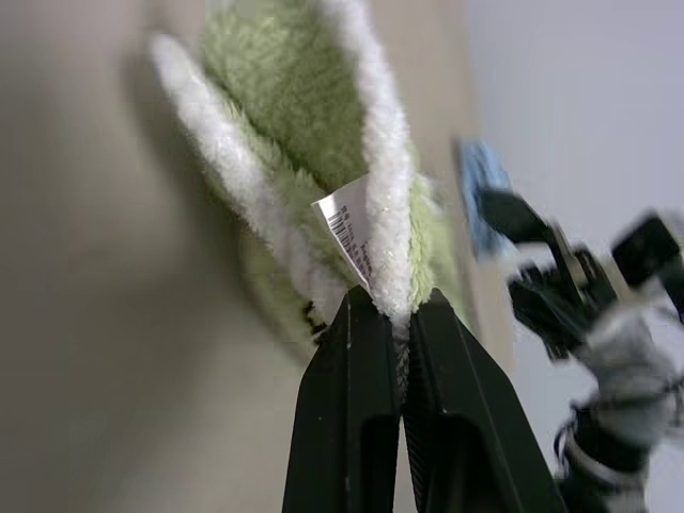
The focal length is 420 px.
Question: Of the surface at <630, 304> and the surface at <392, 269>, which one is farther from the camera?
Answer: surface at <630, 304>

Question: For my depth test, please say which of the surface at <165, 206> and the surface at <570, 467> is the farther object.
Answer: surface at <570, 467>

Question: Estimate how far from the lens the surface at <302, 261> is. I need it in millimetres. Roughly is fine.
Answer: 96

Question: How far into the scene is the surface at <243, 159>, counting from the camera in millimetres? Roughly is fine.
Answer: 100

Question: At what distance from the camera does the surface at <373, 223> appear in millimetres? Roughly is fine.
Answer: 73

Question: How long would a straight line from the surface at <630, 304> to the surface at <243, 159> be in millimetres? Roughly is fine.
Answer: 276

